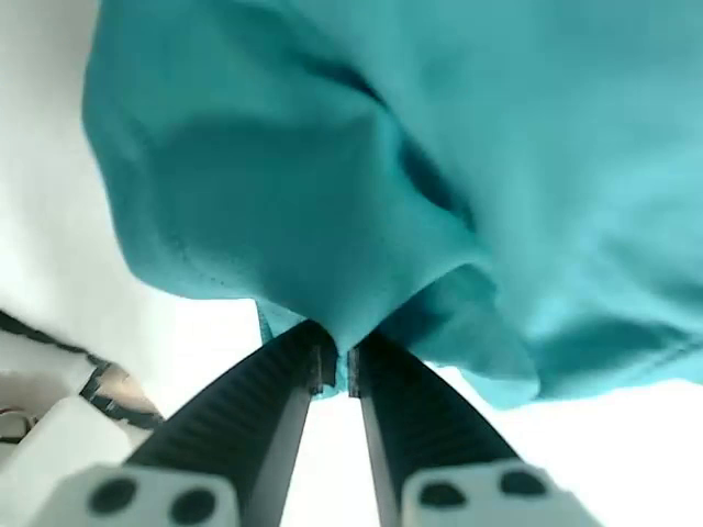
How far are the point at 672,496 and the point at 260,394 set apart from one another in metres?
0.169

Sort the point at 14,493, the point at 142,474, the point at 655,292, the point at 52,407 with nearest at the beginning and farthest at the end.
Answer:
the point at 142,474 < the point at 655,292 < the point at 14,493 < the point at 52,407

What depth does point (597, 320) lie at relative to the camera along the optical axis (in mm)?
138

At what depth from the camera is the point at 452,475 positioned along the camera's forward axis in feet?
0.251

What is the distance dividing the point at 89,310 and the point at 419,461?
173 millimetres

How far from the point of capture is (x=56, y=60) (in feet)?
0.462

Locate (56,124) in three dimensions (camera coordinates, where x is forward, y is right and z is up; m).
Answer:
(0.154, -0.095, 0.043)

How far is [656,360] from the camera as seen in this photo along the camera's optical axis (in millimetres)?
135

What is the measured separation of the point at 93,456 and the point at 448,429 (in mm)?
185

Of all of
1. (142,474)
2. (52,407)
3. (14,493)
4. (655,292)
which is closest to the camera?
(142,474)

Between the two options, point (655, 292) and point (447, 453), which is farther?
point (655, 292)

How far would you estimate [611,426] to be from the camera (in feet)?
0.558

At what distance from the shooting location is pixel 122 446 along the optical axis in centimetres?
22.3

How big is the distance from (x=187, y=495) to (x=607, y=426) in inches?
5.88

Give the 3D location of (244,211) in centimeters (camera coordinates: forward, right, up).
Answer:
(13.8, -3.3, 1.5)

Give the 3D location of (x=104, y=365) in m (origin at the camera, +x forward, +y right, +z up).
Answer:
(0.227, -0.118, -0.046)

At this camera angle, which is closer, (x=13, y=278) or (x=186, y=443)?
(x=186, y=443)

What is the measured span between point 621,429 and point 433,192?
110mm

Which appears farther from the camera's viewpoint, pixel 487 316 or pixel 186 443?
pixel 487 316

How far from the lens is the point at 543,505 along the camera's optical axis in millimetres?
71

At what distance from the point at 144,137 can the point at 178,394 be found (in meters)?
0.134

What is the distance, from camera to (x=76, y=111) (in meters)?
0.149

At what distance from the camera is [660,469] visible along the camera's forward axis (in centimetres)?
17.6
